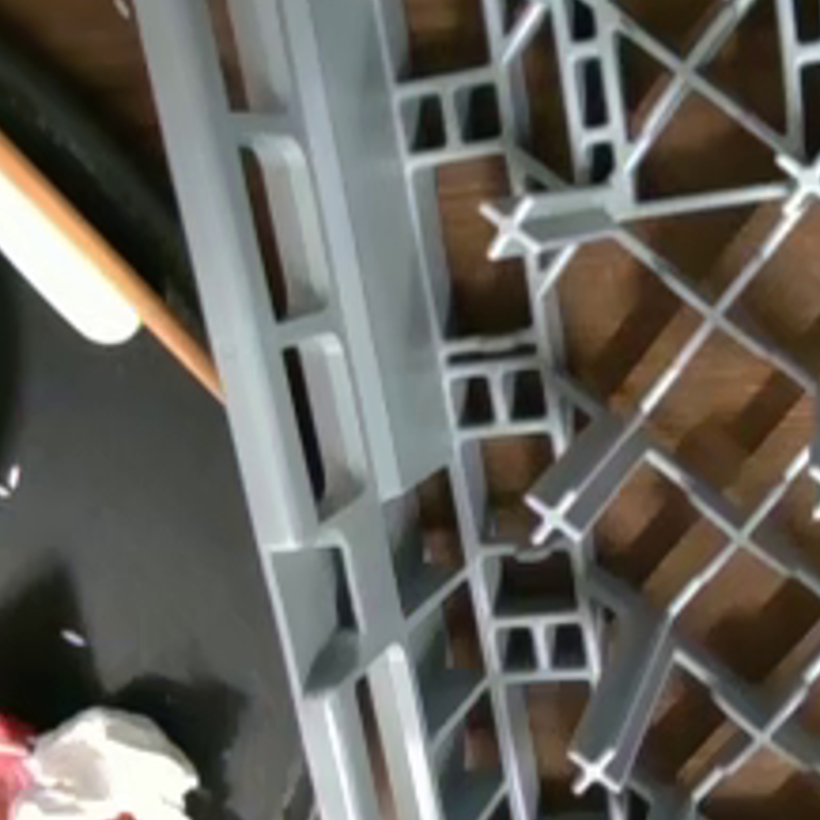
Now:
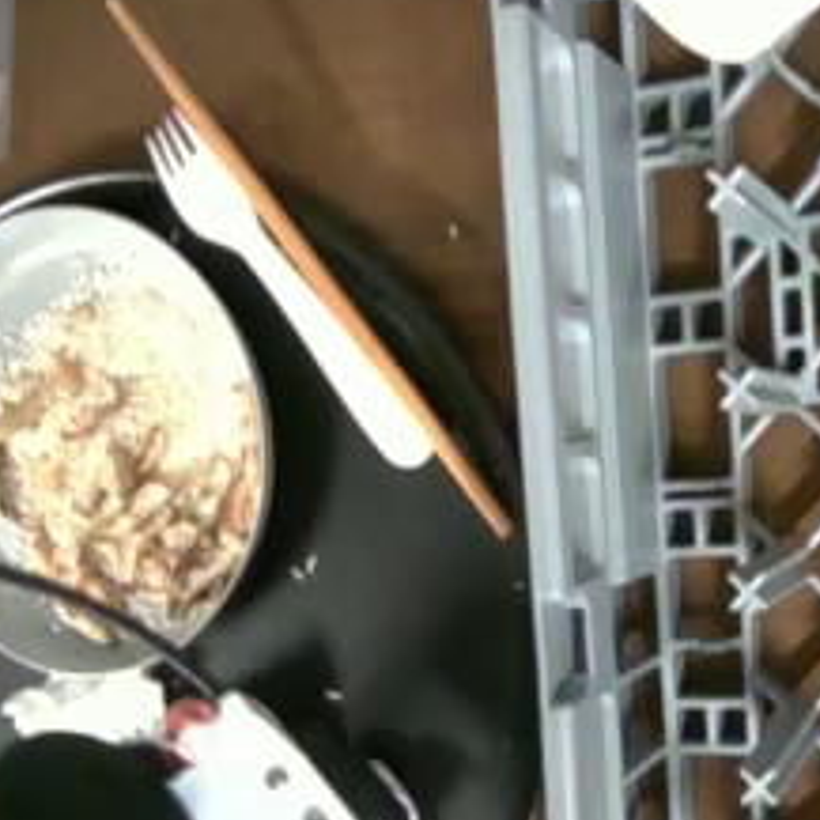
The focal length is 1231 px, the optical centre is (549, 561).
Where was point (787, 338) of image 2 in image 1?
[588, 130]
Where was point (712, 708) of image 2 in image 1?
[539, 625]
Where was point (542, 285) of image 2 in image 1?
[201, 91]
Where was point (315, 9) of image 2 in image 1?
out of view
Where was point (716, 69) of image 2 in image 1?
out of view
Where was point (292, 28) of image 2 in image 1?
out of view
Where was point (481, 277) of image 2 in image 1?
hidden
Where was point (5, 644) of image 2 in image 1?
out of view
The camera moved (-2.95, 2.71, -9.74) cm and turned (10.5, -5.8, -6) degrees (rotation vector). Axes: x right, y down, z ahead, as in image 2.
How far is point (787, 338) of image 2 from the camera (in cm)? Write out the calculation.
Match in image 1: (588, 130)
Lens distortion: small
Corrected for the turn = (588, 130) rotated by (-10.5, 5.8, 6) degrees = (741, 380)
Disparity in x = 741 - 787 = -46 px
Pixels from centre = 741 - 549 = 192 px
Depth = (focal length · move right - pixels from centre · move ahead) / disparity = (1231 · (-2.95) - 192 · (-9.74)) / (-46) = (-3631.45 - (-1870.08)) / (-46) = -1761.37 / (-46) = 38.3 cm
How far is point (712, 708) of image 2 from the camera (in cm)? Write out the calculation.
Match in image 1: (539, 625)
Lens distortion: small
Corrected for the turn = (539, 625) rotated by (-10.5, 5.8, 6) degrees = (647, 862)
Disparity in y = 862 - 708 = 154 px
Pixels from centre = 862 - 561 = 301 px
Depth = (focal length · move down - pixels from centre · move ahead) / disparity = (1231 · 2.71 - 301 · (-9.74)) / 154 = (3336.01 - (-2931.74)) / 154 = 6267.75 / 154 = 40.7 cm
